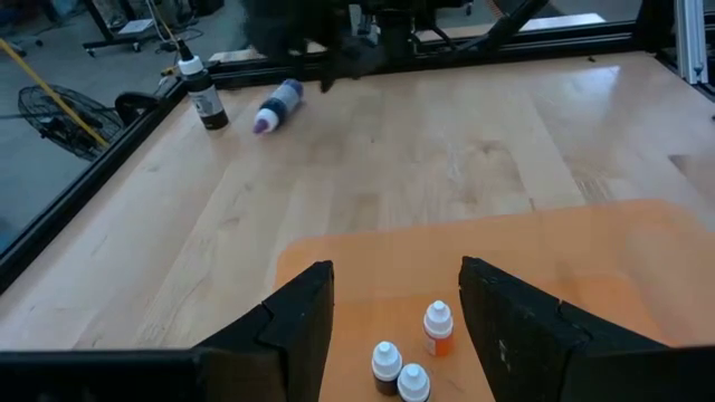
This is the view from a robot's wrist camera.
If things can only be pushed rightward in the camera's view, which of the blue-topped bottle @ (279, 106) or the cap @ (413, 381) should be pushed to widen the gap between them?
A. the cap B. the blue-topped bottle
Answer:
A
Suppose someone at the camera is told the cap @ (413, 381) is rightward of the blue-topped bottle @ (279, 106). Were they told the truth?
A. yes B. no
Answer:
A
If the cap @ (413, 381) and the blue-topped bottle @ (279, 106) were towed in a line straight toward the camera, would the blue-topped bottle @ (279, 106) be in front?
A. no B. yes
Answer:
A
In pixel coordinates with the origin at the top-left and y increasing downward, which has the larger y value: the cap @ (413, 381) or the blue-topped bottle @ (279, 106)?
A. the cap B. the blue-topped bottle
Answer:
A
